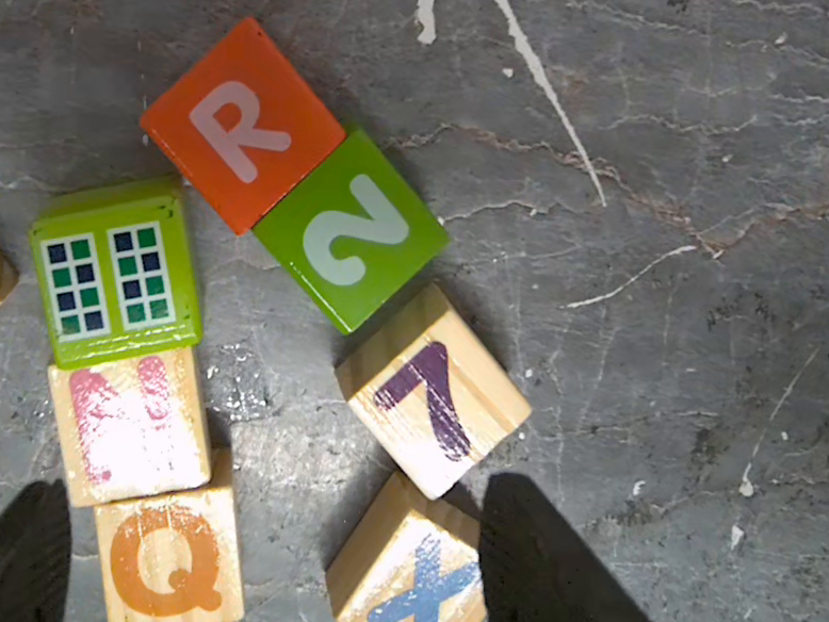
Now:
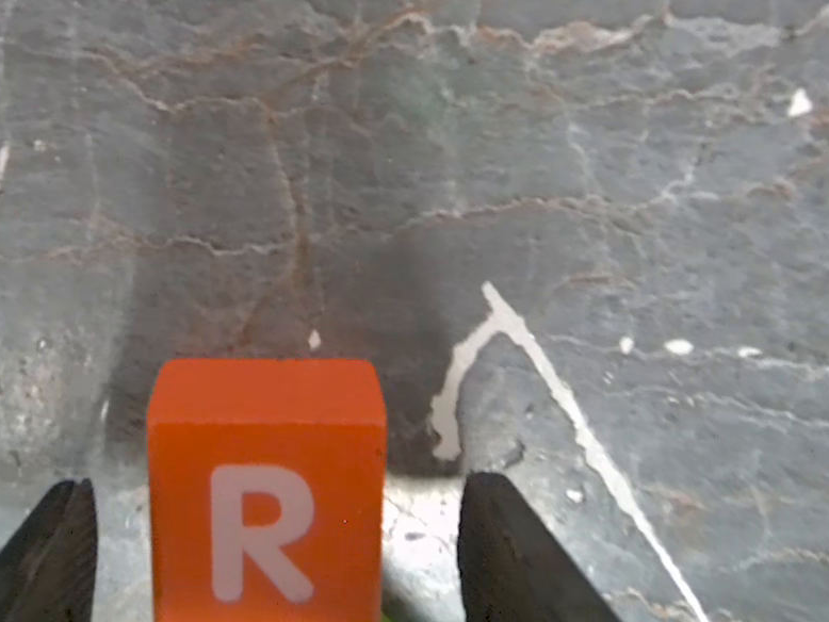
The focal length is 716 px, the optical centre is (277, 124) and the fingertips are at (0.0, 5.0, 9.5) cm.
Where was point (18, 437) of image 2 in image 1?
[139, 18]
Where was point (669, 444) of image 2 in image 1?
[567, 36]
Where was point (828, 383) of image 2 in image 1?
out of view
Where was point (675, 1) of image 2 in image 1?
out of view
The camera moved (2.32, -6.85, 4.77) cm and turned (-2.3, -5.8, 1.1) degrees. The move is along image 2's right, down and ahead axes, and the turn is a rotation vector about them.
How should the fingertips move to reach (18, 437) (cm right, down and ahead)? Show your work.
In image 1: (139, 18)
Lens distortion: small
Corrected for the turn = (139, 18) rotated by (2.3, 5.8, -1.1) degrees = (210, -8)
Parallax in y = -8 - 437 = -445 px
Pixels from centre = -8 - 124 = -132 px
Depth = (focal length * move down - pixels from centre * move ahead) / parallax = (716 * (-6.85) - (-132) * 4.77) / (-445) = (-4904.6 - (-629.64)) / (-445) = -4274.96 / (-445) = 9.6 cm
Right of the camera ≈ -3.5 cm
Down from the camera ≈ 3.9 cm
From the fingertips = (right, down, depth) - fingertips = (-3.5, 3.9, 9.6) - (0.0, 5.0, 9.5) = (-3.5, -1.1, 0.1) cm
Between the fingers? maybe
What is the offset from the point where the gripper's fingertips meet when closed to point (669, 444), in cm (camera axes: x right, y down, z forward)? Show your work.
In image 1: (567, 36)
Lens distortion: small
Corrected for the turn = (567, 36) rotated by (2.3, 5.8, -1.1) degrees = (655, -5)
Parallax in y = -5 - 444 = -449 px
Pixels from centre = -5 - 124 = -129 px
Depth = (focal length * move down - pixels from centre * move ahead) / parallax = (716 * (-6.85) - (-129) * 4.77) / (-449) = (-4904.6 - (-615.33)) / (-449) = -4289.27 / (-449) = 9.6 cm
Right of the camera ≈ 5.2 cm
Down from the camera ≈ 4.0 cm
From the fingertips = (right, down, depth) - fingertips = (5.2, 4.0, 9.6) - (0.0, 5.0, 9.5) = (5.2, -1.0, 0.1) cm
Between the fingers? no
